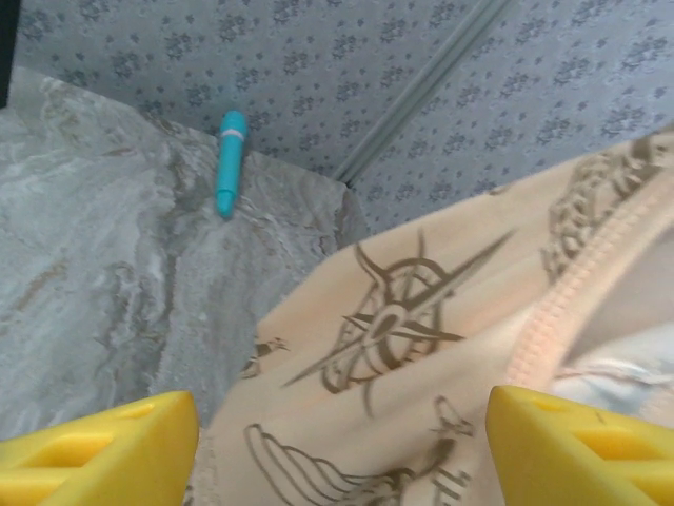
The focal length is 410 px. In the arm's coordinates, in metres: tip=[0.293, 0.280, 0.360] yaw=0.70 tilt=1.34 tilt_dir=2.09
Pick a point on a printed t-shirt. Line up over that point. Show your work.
Printed t-shirt: at (400, 337)
Spot straight below the gripper: below the picture
Offset right in the picture ~ 0.050 m
Offset up in the picture ~ 0.056 m
Picture right, in the arm's axes = (cos(yaw), sin(yaw)) = (cos(0.70), sin(0.70)) = (0.765, 0.644)
Picture up, in the arm's axes = (-sin(yaw), cos(yaw)) = (-0.644, 0.765)
Move = offset right * picture right + offset up * picture up = 0.050 * (0.765, 0.644) + 0.056 * (-0.644, 0.765) = (0.002, 0.075) m
Target = tip + move = (0.293, 0.280) + (0.002, 0.075) = (0.295, 0.355) m
Length of the move = sqrt(0.002**2 + 0.075**2) = 0.075 m
Already lined up (within 0.02 m)? 0.075 >= 0.02, so no
